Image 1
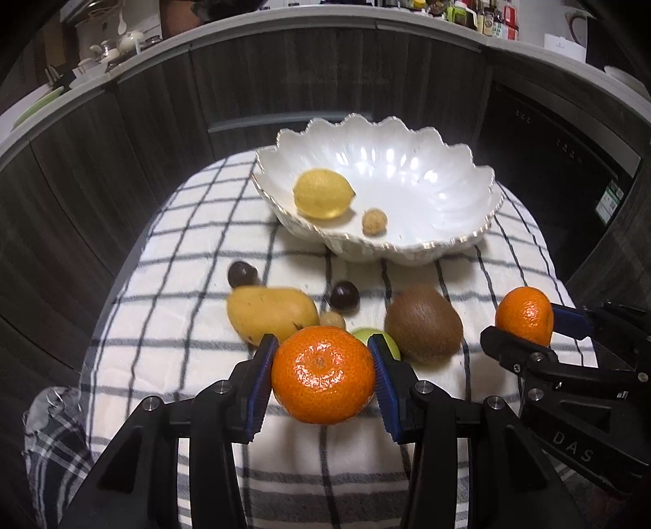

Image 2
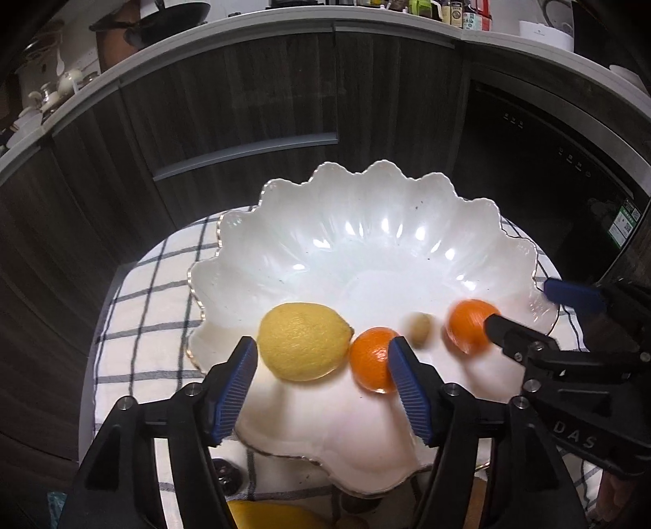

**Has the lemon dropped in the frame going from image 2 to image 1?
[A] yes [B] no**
B

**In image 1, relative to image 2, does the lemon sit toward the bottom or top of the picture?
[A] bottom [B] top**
B

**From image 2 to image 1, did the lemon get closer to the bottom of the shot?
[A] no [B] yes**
A

